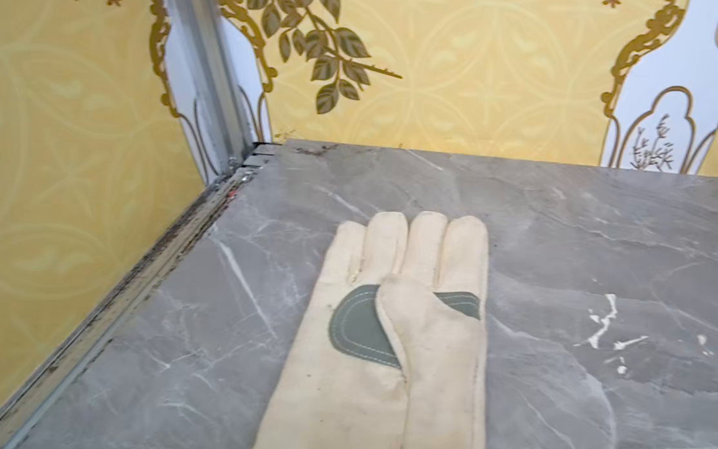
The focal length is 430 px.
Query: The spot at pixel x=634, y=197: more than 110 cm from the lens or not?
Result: no
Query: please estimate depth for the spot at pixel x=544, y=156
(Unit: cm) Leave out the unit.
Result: 51.5
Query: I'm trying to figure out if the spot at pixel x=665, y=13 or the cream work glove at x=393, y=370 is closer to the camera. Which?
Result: cream work glove at x=393, y=370
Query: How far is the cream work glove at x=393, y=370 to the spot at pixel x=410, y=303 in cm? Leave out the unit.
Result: 5.1
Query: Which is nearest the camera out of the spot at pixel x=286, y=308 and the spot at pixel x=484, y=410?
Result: spot at pixel x=484, y=410
